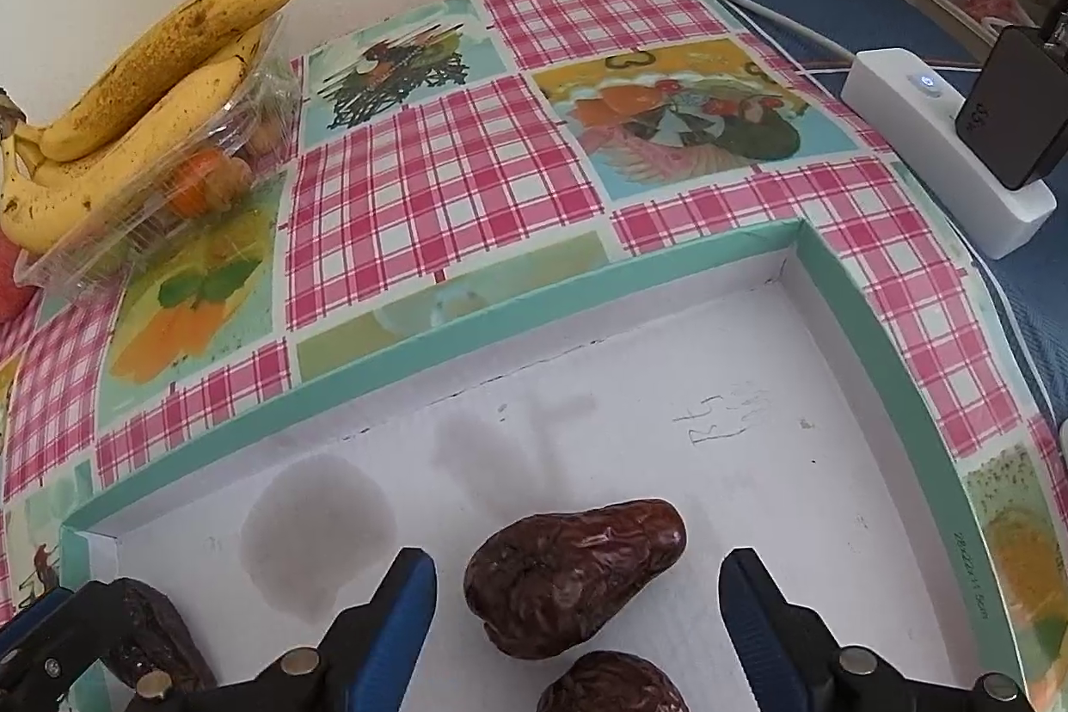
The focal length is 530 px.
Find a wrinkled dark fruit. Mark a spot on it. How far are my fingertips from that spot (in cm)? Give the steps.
Where the fingertips would meet: at (578, 567), depth ≈ 12.9 cm
Wrinkled dark fruit: at (549, 577), depth ≈ 11.1 cm
Forward = object depth - fingertip depth = 11.1 - 12.9 = -1.8 cm
Right of the fingertips ≈ -0.6 cm
Down from the fingertips ≈ -0.3 cm
Distance = sqrt(forward^2 + right^2 + down^2) = sqrt((-1.8)^2 + (-0.6)^2 + (-0.3)^2) = 1.9 cm
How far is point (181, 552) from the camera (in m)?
0.15
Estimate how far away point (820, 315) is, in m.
0.14
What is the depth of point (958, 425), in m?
0.14
